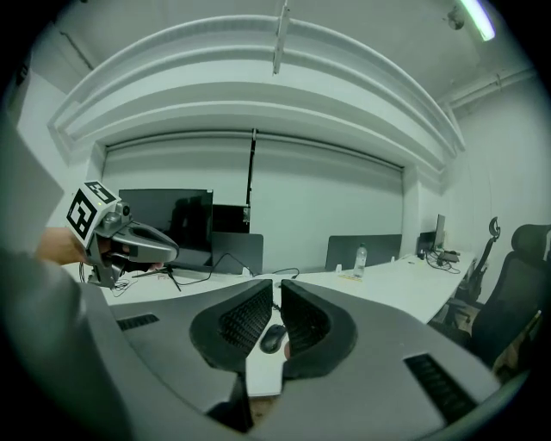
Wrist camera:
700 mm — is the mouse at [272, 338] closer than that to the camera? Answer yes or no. yes
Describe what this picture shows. A wide-angle view past dark gripper jaws shows an office with white desks, monitors, a clear bottle, black chairs and, on the left, a hand-held device with black-and-white markers.
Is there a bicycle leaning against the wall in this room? No, there isn't.
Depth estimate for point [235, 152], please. 972 mm
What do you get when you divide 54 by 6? Dividing 54 by 6 gives 9.
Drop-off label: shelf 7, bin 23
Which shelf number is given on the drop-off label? Shelf 7
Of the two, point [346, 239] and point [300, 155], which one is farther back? point [300, 155]
